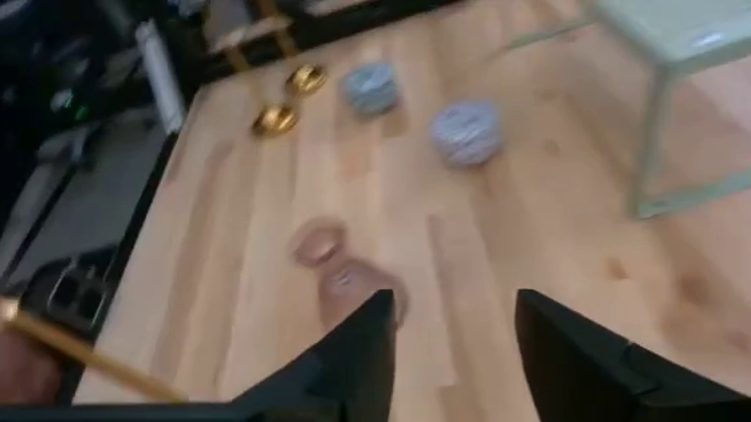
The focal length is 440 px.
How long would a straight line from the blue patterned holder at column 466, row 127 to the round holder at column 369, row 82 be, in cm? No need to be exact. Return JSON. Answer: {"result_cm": 16}
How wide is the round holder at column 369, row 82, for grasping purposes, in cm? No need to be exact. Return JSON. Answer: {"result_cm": 6}
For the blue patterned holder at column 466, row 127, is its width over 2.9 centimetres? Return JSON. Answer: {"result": true}
